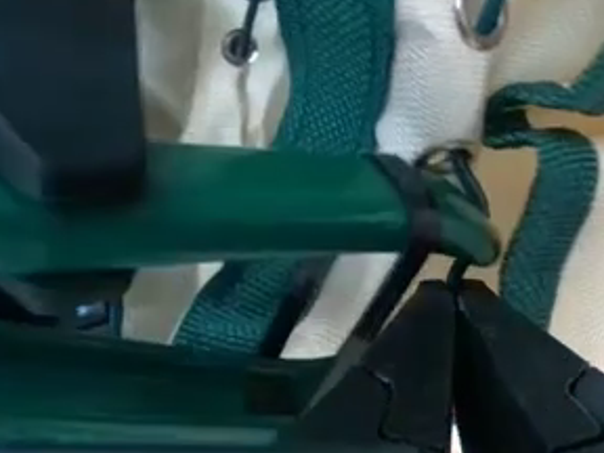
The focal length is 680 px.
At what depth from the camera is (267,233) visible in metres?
0.08

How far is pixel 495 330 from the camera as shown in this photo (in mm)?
83

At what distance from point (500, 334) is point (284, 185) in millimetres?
32

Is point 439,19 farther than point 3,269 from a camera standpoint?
Yes

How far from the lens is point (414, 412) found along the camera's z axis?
0.06 meters

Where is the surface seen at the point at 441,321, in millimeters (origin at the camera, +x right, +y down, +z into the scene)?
(18, 12, 87)

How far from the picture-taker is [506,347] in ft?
0.26

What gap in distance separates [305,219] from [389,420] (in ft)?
0.10

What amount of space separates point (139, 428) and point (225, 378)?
1.5 centimetres

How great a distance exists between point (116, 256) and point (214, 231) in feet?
0.04

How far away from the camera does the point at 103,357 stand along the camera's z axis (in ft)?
0.33

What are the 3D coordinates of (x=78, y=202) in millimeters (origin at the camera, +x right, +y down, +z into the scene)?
(-23, -3, 75)

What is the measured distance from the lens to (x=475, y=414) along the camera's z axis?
0.275 feet

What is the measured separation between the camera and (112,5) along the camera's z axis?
9.1 cm

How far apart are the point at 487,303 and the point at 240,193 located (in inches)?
1.48

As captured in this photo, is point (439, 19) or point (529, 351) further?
point (439, 19)

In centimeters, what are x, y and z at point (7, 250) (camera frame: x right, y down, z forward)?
(-3.0, 0.2, 7.4)

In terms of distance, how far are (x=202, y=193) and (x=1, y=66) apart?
1.01 inches

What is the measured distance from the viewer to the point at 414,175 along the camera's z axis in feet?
0.30

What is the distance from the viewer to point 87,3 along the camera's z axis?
0.09m
